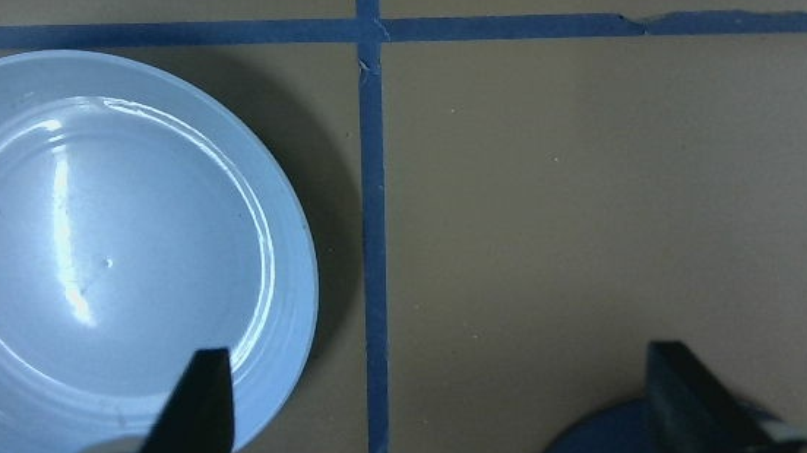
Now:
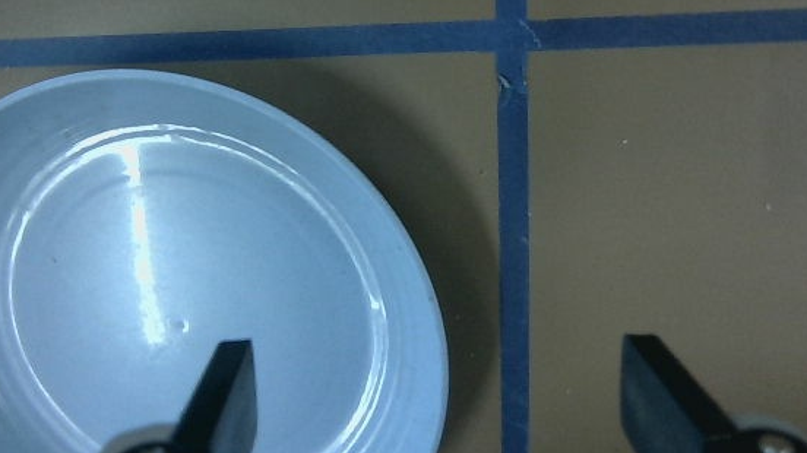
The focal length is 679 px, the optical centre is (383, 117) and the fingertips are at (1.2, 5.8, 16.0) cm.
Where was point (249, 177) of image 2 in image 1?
[165, 140]
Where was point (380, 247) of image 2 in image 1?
[269, 194]
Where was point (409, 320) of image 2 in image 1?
[291, 252]
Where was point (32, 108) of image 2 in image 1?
out of view
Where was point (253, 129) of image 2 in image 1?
[169, 100]
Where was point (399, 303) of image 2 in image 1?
[283, 239]
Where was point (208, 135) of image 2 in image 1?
[132, 105]
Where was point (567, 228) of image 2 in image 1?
[413, 178]
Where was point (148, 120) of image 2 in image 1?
[83, 93]
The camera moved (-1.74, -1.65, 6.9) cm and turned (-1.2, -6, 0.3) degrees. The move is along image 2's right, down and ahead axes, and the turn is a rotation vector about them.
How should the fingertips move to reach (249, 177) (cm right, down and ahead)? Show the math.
In image 1: (165, 140)
Lens distortion: small
Without the rotation = (165, 140) rotated by (1.2, 6, -0.3) degrees = (241, 126)
Disparity in y = 126 - 177 = -51 px
Pixels from centre = 126 - 117 = 9 px
Depth = (focal length · move down - pixels from centre · move ahead) / disparity = (679 · (-1.65) - 9 · 6.9) / (-51) = (-1120.35 - 62.1) / (-51) = -1182.45 / (-51) = 23.2 cm
Right of the camera = (x - centre x) · depth / focal length = (249 - 383) · 23.2 / 679 = -4.6 cm
Down from the camera = (y - centre y) · depth / focal length = (177 - 117) · 23.2 / 679 = 2.1 cm
From the fingertips = (right, down, depth) - fingertips = (-4.6, 2.1, 23.2) - (1.2, 5.8, 16.0) = (-5.8, -3.7, 7.2) cm
Between the fingers? no
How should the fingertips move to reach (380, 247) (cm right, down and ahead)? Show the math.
In image 1: (269, 194)
Lens distortion: small
Without the rotation = (269, 194) rotated by (1.2, 6, -0.3) degrees = (342, 179)
Disparity in y = 179 - 247 = -68 px
Pixels from centre = 179 - 117 = 62 px
Depth = (focal length · move down - pixels from centre · move ahead) / disparity = (679 · (-1.65) - 62 · 6.9) / (-68) = (-1120.35 - 427.8) / (-68) = -1548.15 / (-68) = 22.8 cm
Right of the camera = (x - centre x) · depth / focal length = (380 - 383) · 22.8 / 679 = -0.1 cm
Down from the camera = (y - centre y) · depth / focal length = (247 - 117) · 22.8 / 679 = 4.4 cm
From the fingertips = (right, down, depth) - fingertips = (-0.1, 4.4, 22.8) - (1.2, 5.8, 16.0) = (-1.3, -1.4, 6.8) cm
Between the fingers? no
